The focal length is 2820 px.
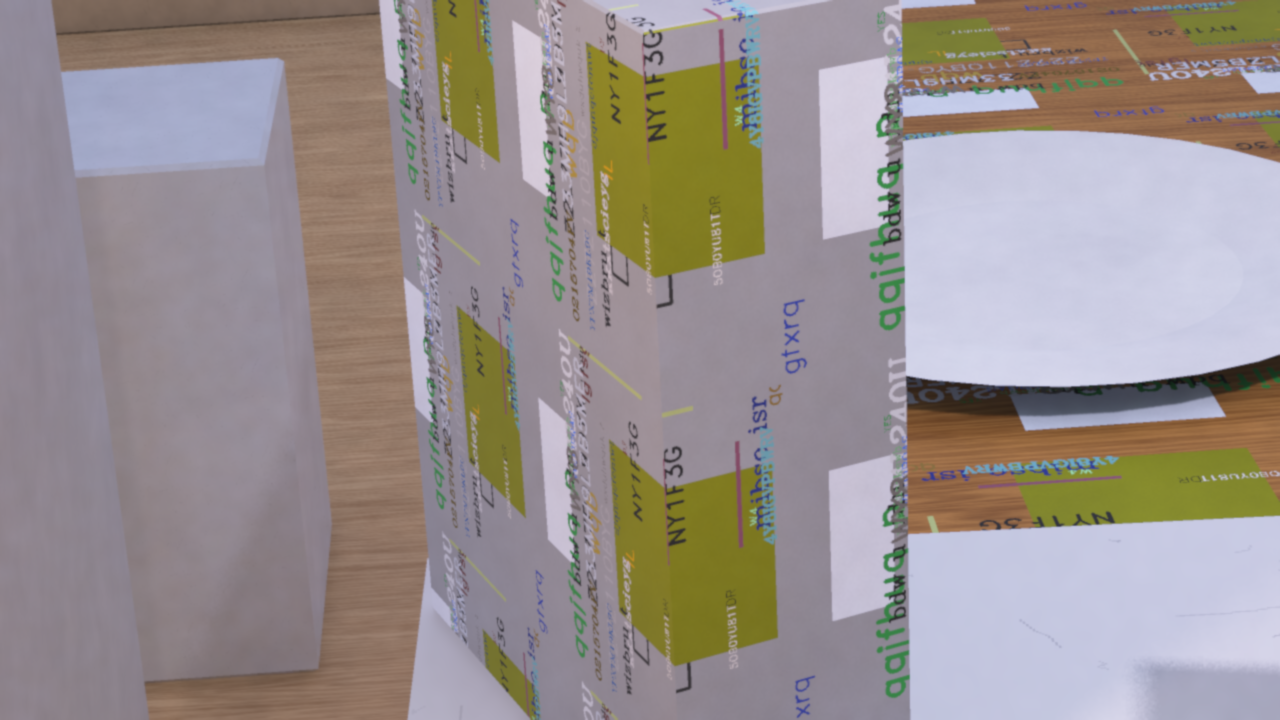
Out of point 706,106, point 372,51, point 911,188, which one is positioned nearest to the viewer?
point 706,106

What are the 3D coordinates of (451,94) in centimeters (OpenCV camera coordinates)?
(-5.0, -7.0, 74.1)

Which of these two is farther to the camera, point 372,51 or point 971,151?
point 372,51

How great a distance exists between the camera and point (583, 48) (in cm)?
65.1

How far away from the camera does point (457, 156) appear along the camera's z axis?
747 mm

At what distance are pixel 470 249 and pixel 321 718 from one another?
1307mm

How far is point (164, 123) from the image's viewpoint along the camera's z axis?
1.999 meters

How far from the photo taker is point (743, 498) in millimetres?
673

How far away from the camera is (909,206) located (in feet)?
3.750

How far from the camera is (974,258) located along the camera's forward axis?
1092 mm

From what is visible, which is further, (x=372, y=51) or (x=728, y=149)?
(x=372, y=51)

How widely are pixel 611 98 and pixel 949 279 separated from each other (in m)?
0.450

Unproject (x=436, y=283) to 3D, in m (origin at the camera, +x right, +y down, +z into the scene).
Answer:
(-0.057, -0.021, 0.786)

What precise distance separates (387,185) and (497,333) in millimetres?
2320

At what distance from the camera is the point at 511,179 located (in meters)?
0.713

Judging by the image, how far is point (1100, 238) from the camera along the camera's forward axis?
110.5cm

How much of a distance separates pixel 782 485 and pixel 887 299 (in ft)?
0.168
